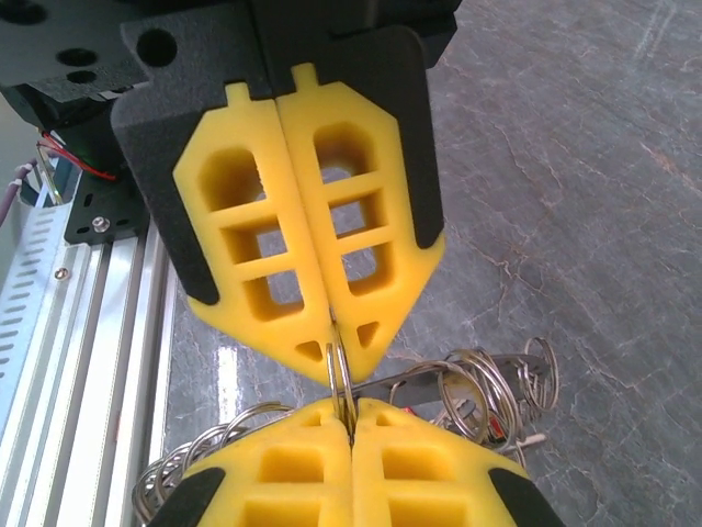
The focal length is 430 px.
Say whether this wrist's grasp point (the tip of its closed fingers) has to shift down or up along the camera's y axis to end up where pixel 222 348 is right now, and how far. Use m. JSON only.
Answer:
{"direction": "down", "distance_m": 0.026}

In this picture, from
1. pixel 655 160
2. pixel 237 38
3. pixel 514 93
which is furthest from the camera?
pixel 514 93

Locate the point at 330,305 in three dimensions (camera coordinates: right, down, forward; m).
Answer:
(-0.005, 0.009, 0.088)

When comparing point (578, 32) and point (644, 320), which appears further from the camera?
point (578, 32)

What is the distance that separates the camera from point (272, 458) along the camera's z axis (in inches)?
2.77

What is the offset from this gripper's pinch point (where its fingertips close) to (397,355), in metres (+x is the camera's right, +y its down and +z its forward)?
(0.027, 0.026, 0.184)

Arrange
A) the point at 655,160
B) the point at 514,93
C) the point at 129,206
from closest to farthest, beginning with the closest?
1. the point at 655,160
2. the point at 129,206
3. the point at 514,93

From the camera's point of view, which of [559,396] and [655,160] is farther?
[655,160]

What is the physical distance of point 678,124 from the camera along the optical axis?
35.5cm

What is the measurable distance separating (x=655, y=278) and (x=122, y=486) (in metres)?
0.36

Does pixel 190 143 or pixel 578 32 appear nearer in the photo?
pixel 190 143

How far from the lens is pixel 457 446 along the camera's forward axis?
2.74 inches

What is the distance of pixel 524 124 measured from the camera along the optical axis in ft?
1.24

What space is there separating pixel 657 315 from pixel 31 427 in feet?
1.36

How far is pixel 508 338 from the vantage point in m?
0.27

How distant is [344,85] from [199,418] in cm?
25.5

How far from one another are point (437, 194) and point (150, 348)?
0.28 m

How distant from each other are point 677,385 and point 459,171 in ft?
0.69

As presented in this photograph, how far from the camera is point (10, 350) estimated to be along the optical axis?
31.5cm

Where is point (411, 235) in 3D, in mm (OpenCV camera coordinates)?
(11, -5, 86)

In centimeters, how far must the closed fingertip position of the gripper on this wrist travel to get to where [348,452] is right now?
2.6

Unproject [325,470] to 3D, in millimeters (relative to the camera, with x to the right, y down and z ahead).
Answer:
(-5, 32, 64)

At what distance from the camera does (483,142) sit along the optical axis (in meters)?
0.37

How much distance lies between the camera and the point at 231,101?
0.07 m

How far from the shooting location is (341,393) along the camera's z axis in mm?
89

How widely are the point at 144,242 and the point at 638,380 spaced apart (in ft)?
1.22

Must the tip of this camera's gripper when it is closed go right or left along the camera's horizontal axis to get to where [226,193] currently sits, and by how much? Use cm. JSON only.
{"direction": "left", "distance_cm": 2.6}
